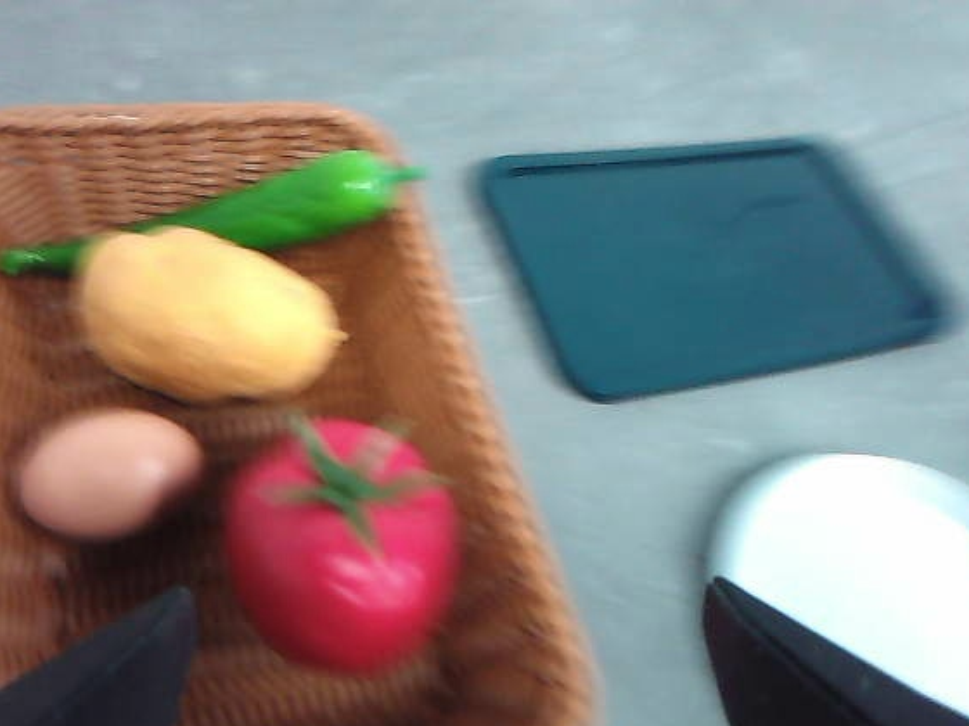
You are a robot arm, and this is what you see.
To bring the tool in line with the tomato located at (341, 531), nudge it left.
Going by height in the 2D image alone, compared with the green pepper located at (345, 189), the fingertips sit lower.
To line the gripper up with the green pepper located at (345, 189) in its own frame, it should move 4 centimeters left and 5 centimeters up.
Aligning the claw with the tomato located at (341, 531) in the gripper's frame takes 3 centimeters left and 5 centimeters down.
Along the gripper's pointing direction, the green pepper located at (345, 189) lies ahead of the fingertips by 23 centimeters.
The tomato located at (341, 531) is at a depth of 24 centimeters.
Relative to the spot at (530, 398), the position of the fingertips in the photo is lower.
